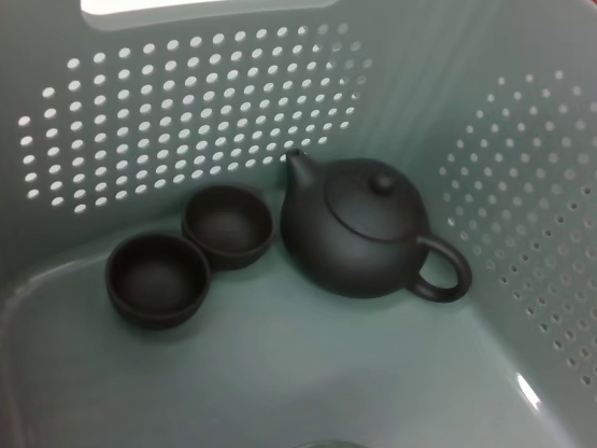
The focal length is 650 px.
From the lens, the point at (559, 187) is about 29.6 cm away.
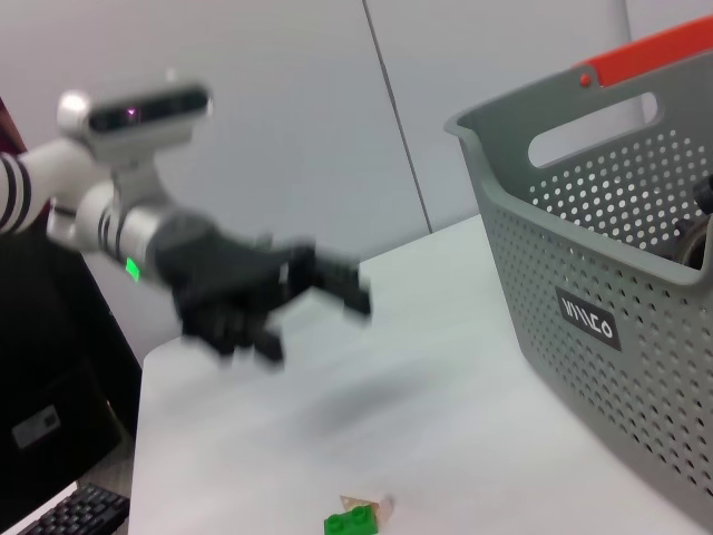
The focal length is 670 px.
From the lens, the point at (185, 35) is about 73.9 cm away.
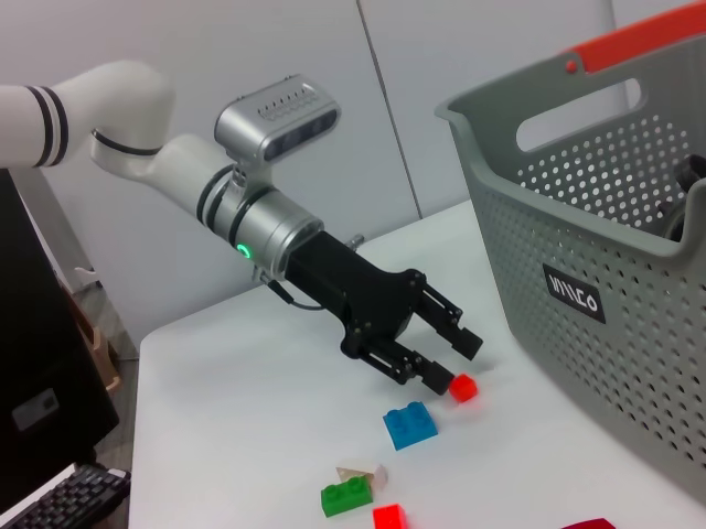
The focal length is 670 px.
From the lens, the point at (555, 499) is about 38.7 cm away.
